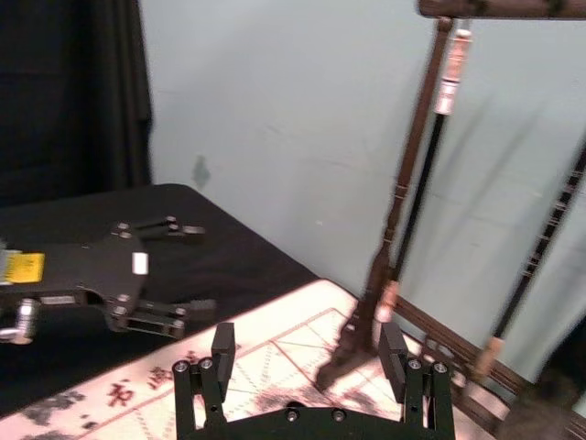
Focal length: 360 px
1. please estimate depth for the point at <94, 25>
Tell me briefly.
Measured from the camera, the point at <94, 25> is 70.5 cm away.
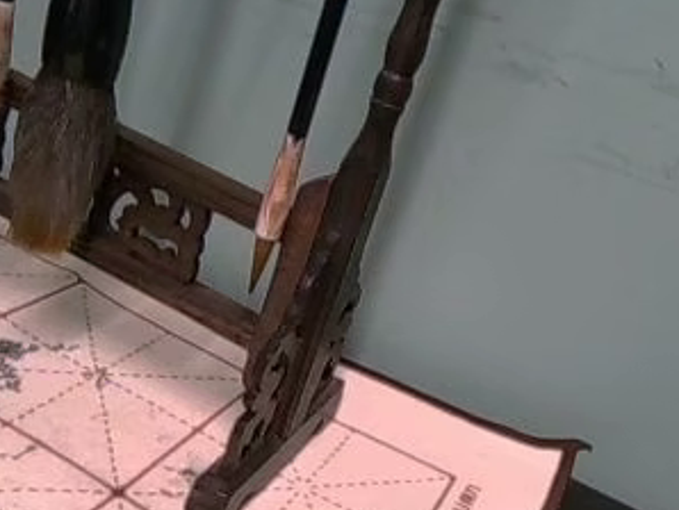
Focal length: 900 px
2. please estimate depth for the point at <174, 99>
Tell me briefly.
Measured from the camera, the point at <174, 99> is 44.6 cm away.
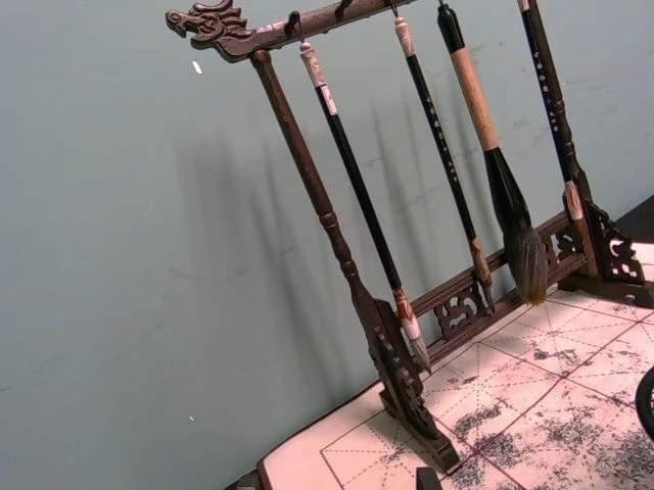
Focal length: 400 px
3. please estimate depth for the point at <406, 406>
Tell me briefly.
Measured from the camera, the point at <406, 406> is 37.0 cm away.
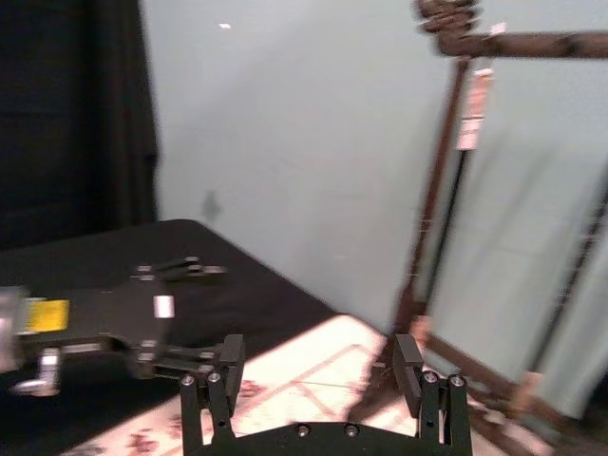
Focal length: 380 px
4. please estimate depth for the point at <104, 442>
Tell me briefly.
Measured from the camera, the point at <104, 442> is 30.9 cm away.
